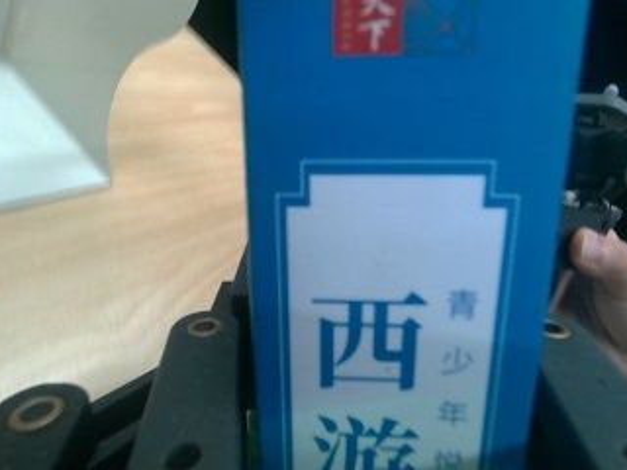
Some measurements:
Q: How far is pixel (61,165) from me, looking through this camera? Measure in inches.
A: 10.8 inches
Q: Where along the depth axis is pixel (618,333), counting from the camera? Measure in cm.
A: 23.7 centimetres
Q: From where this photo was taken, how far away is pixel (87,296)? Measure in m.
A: 0.228 metres
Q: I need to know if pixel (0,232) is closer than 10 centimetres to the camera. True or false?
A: false
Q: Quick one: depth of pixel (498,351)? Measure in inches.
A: 2.2 inches
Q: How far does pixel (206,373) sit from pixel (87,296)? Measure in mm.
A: 193 millimetres
